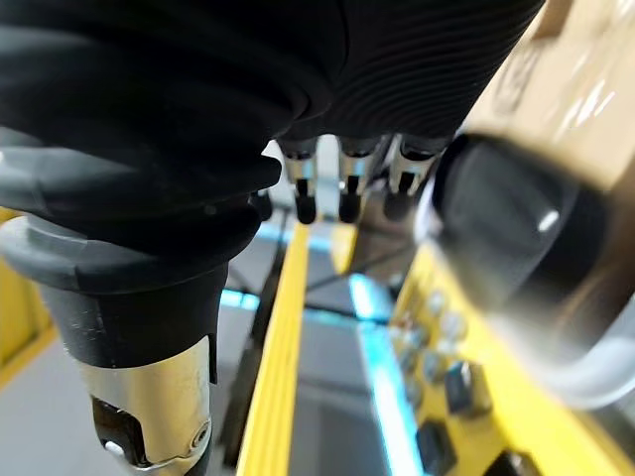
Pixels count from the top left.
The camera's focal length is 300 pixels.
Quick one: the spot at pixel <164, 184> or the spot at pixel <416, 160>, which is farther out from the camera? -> spot at pixel <416, 160>
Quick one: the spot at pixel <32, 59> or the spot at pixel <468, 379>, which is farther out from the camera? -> spot at pixel <468, 379>
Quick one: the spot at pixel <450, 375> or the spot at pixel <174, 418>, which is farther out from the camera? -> spot at pixel <450, 375>
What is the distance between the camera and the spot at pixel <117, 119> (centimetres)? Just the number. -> 4.5
